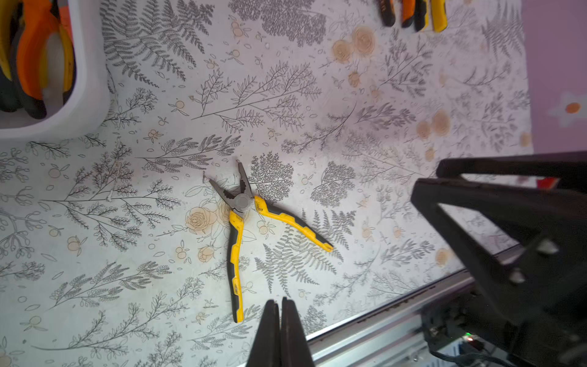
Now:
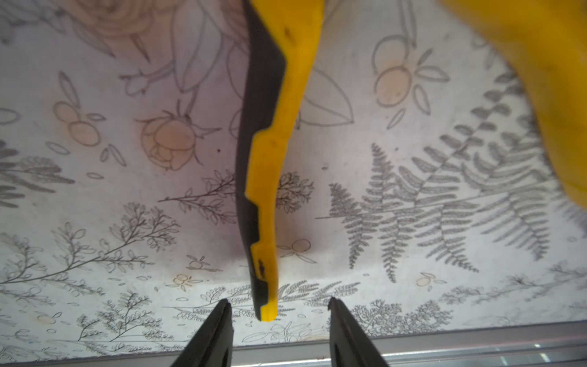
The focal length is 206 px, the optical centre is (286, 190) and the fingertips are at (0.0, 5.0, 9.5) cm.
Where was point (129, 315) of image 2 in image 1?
[166, 353]
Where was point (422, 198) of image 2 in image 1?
[283, 257]
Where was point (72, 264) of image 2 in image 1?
[152, 316]
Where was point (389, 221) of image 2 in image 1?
[277, 268]
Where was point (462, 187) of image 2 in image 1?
[293, 252]
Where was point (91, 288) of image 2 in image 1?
[153, 333]
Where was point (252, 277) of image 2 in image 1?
[232, 306]
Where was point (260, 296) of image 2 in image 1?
[236, 308]
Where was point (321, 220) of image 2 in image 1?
[254, 271]
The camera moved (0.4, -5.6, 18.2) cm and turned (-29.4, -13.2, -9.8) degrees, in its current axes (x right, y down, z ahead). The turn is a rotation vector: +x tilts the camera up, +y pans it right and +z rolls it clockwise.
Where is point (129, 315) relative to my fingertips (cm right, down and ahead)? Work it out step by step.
In image 1: (166, 353)
Lens distortion: small
Without the rotation = (166, 353) rotated by (29.4, 13.2, 9.8) degrees = (228, 203)
Parallax in y = 203 - 315 = -112 px
Pixels from centre = 203 - 190 = 13 px
Depth = (focal length × move down - pixels from centre × move ahead) / parallax = (206 × (-5.6) - 13 × 18.2) / (-112) = (-1153.6 - 236.6) / (-112) = -1390.2 / (-112) = 12.4 cm
Right of the camera ≈ -9.5 cm
Down from the camera ≈ 7.1 cm
Offset = (right, down, depth) - fingertips = (-9.5, 7.1, 12.4) - (0.0, 5.0, 9.5) = (-9.5, 2.1, 2.9) cm
Would closing now pinch that exact spot? no
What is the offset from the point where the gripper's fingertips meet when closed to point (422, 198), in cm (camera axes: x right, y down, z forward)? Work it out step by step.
In image 1: (283, 257)
Lens distortion: small
Without the rotation = (283, 257) rotated by (29.4, 13.2, 9.8) degrees = (329, 152)
Parallax in x = 329 - 422 = -93 px
Pixels from centre = 329 - 286 = 43 px
Depth = (focal length × move right - pixels from centre × move ahead) / parallax = (206 × 0.4 - 43 × 18.2) / (-93) = (82.4 - 782.6) / (-93) = -700.2 / (-93) = 7.5 cm
Right of the camera = (x - centre x) × depth / focal length = (422 - 286) × 7.5 / 206 = 5.0 cm
Down from the camera = (y - centre y) × depth / focal length = (198 - 190) × 7.5 / 206 = 0.3 cm
Offset = (right, down, depth) - fingertips = (5.0, 0.3, 7.5) - (0.0, 5.0, 9.5) = (5.0, -4.7, -2.0) cm
Would closing now pinch that exact spot? no
